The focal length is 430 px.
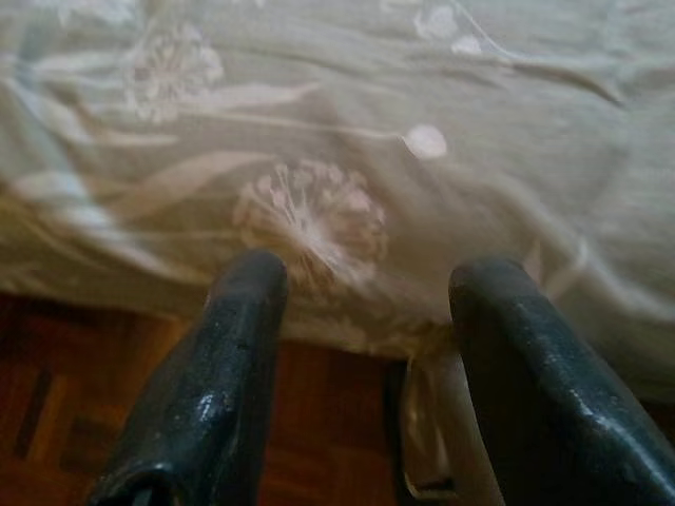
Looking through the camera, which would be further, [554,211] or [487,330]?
[554,211]

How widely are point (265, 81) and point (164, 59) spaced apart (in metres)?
0.062

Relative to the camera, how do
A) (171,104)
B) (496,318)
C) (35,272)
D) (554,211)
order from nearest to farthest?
1. (496,318)
2. (554,211)
3. (171,104)
4. (35,272)

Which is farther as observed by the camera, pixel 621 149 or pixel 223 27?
pixel 223 27

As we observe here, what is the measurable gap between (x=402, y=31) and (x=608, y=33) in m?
0.109

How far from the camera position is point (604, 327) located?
0.725ft

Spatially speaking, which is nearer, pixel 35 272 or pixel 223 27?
pixel 223 27

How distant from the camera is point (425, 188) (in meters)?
0.214

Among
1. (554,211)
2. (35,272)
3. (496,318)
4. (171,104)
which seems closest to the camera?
(496,318)

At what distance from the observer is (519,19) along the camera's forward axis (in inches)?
8.96

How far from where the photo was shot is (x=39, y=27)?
249 millimetres

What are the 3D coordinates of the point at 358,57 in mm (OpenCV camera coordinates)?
(12, -106, 229)

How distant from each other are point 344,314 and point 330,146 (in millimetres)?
100

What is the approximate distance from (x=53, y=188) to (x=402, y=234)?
0.197 metres

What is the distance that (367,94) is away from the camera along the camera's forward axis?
224 millimetres

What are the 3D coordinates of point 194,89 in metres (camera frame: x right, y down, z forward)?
(-0.077, -0.090, 0.234)

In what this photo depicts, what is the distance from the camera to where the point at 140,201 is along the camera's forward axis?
0.237m

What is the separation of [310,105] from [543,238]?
13.7 centimetres

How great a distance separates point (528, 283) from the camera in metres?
0.083

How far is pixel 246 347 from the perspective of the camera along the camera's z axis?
0.064m

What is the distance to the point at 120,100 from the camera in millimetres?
239

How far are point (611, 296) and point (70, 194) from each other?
11.68 inches

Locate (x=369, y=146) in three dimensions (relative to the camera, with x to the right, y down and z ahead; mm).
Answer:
(17, -55, 219)
